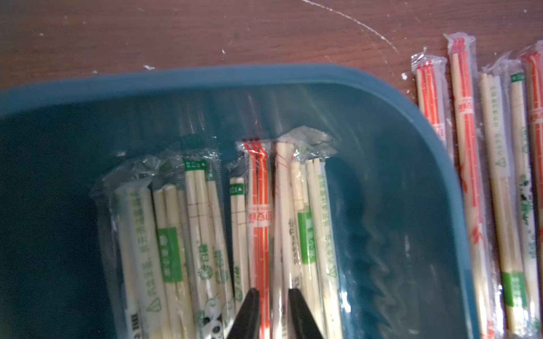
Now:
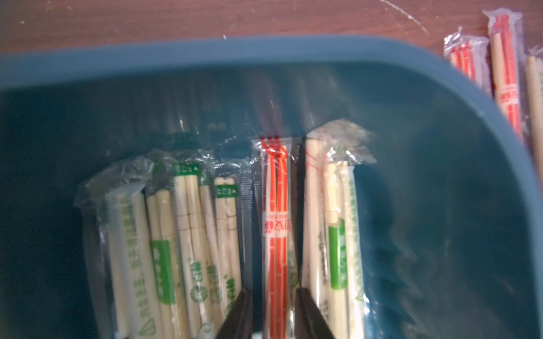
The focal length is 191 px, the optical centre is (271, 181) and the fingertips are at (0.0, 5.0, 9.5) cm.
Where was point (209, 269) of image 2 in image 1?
[214, 253]
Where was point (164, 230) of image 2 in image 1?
[171, 219]
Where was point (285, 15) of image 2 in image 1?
[276, 34]
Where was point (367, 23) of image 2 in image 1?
[346, 42]
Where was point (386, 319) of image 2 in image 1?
[361, 295]
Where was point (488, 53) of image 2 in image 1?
[447, 70]
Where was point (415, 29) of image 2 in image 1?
[387, 48]
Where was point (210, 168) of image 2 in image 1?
[215, 164]
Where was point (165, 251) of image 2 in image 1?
[170, 237]
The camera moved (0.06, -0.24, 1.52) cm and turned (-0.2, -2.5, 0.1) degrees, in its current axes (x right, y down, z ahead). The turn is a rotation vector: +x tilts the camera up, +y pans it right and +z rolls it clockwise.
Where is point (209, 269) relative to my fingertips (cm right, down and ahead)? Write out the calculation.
Match in image 1: (214, 253)
Lens distortion: small
Corrected for the turn = (214, 253) rotated by (0.2, 2.5, -0.1) degrees = (223, 251)
Parallax in y = 251 - 269 = -18 px
Pixels from centre = 251 - 181 = 70 px
Depth = (focal length · move down - pixels from centre · move ahead) / parallax = (191 · (-0.24) - 70 · 1.52) / (-18) = (-45.84 - 106.4) / (-18) = -152.24 / (-18) = 8.5 cm
Right of the camera ≈ -2.8 cm
Down from the camera ≈ 3.6 cm
Offset = (right, down, depth) - fingertips = (-2.8, 3.6, 8.5) - (0.0, 5.0, 9.5) = (-2.8, -1.4, -1.0) cm
Between the fingers? maybe
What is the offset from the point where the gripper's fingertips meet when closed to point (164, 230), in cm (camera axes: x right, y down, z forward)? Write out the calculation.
Match in image 1: (171, 219)
Lens distortion: small
Corrected for the turn = (171, 219) rotated by (0.2, 2.5, -0.1) degrees = (182, 218)
Parallax in x = 182 - 164 = 18 px
Pixels from centre = 182 - 271 = -89 px
Depth = (focal length · move right - pixels from centre · move ahead) / parallax = (191 · 0.06 - (-89) · 1.52) / 18 = (11.46 - (-135.28)) / 18 = 146.74 / 18 = 8.2 cm
Right of the camera ≈ -4.7 cm
Down from the camera ≈ 1.9 cm
Offset = (right, down, depth) - fingertips = (-4.7, 1.9, 8.2) - (0.0, 5.0, 9.5) = (-4.7, -3.1, -1.3) cm
Between the fingers? no
